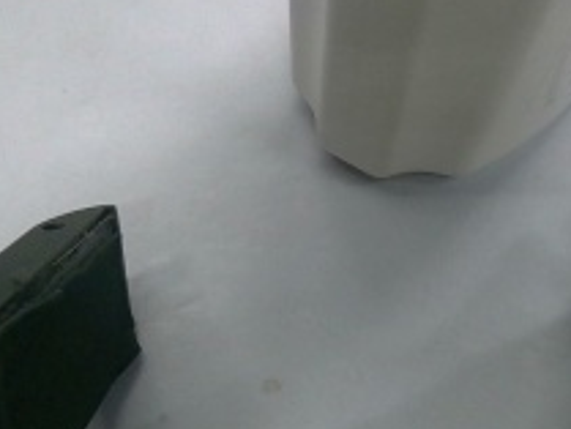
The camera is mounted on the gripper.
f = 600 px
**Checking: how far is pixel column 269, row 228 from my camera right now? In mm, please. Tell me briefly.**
The depth of pixel column 269, row 228 is 112 mm.

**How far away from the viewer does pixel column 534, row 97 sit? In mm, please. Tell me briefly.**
From the lens, pixel column 534, row 97 is about 94 mm away.

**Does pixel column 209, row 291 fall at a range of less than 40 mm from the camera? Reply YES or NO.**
NO

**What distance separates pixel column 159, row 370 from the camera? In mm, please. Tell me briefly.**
From the viewpoint of this photo, pixel column 159, row 370 is 100 mm away.

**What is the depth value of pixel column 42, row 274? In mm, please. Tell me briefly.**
Pixel column 42, row 274 sits 74 mm from the camera.

